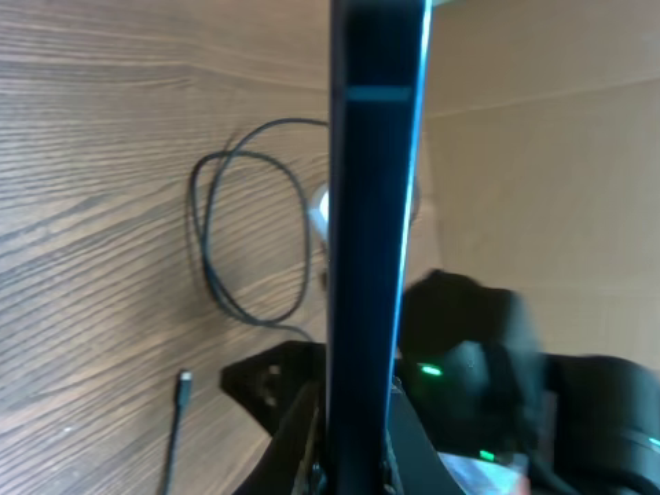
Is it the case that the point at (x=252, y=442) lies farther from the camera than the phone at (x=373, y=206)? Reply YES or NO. YES.
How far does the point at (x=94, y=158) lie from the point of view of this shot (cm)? 33.4 centimetres.
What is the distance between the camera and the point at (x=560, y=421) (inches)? 9.7 inches.
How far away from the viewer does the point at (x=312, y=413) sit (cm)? 7.9 centimetres.
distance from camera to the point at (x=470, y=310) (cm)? 22.8 centimetres.
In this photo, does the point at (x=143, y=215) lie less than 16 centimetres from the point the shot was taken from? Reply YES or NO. NO.
